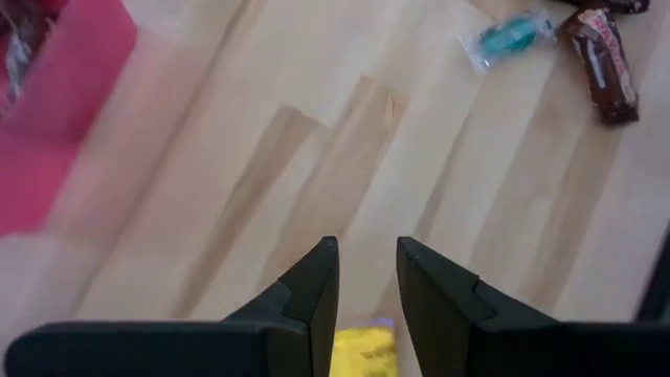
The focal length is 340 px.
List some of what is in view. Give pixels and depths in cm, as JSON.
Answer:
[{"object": "yellow packet", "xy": [360, 351], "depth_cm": 22.8}]

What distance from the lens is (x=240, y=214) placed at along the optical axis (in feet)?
0.796

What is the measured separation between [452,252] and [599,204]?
0.413 ft

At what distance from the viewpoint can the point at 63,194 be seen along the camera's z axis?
0.233m

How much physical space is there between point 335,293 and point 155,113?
0.706ft

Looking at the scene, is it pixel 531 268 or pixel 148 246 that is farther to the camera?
pixel 531 268

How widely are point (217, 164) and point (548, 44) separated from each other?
275mm

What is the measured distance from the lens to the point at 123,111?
0.239 meters

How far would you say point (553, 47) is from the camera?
269 millimetres

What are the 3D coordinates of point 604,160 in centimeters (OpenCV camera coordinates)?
(21.3, -2.5, 26.7)

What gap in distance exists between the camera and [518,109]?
0.264 meters

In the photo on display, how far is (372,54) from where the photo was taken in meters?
0.257

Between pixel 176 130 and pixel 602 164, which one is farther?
pixel 602 164

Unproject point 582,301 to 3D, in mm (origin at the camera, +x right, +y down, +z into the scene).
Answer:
(190, 85, 261)

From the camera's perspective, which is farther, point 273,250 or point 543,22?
point 543,22

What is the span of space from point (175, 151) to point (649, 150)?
0.369 meters

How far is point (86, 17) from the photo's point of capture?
7.58 inches

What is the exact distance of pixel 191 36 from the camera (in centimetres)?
24.6
